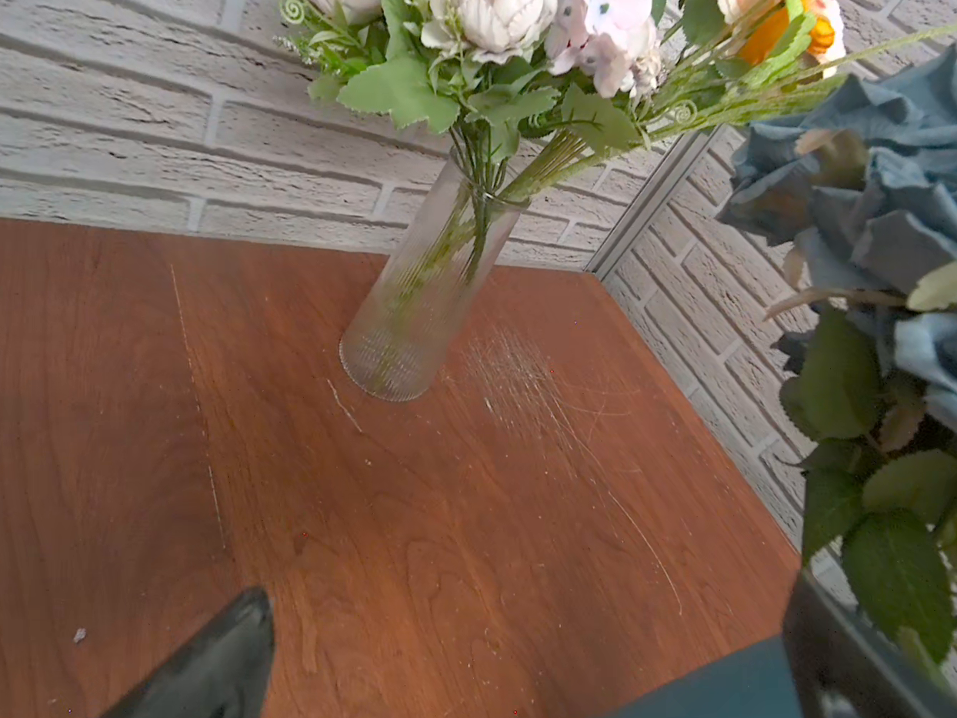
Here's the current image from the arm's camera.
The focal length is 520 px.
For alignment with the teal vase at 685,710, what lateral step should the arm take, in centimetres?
Right by 7.7 cm.

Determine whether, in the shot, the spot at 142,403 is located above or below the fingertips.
Above.

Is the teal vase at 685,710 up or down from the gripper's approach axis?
Down.

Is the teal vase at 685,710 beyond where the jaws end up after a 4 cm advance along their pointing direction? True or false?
True.

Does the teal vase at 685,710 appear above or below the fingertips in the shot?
Below.

